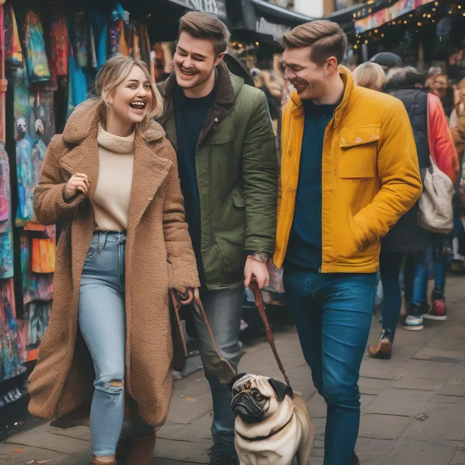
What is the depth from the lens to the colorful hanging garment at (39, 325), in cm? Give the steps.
Edge pixels: (37, 300), (36, 348)
True size parallel to the image plane ≈ 30.3 cm
Size in the image = √((37 - 36)² + (348 - 300)²) = 48 px
Focal length ≈ 810 px
Depth = focal length · true size / size in the image = 810 · 30.3 / 48 = 511.3 cm
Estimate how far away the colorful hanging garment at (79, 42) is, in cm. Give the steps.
Edge pixels: (80, 10), (80, 67)
True size parallel to the image plane ≈ 38.2 cm
Size in the image = 67 - 10 = 57 px
Depth = focal length · true size / size in the image = 810 · 38.2 / 57 = 542.8 cm
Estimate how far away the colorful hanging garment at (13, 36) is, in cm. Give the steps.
Edge pixels: (9, 3), (13, 69)
True size parallel to the image plane ≈ 37.8 cm
Size in the image = √((13 - 9)² + (69 - 3)²) = 66 px
Depth = focal length · true size / size in the image = 810 · 37.8 / 66 = 463.9 cm
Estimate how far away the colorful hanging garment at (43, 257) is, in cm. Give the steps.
Edge pixels: (43, 238), (43, 273)
True size parallel to the image plane ≈ 21.8 cm
Size in the image = 273 - 238 = 35 px
Depth = focal length · true size / size in the image = 810 · 21.8 / 35 = 504.5 cm
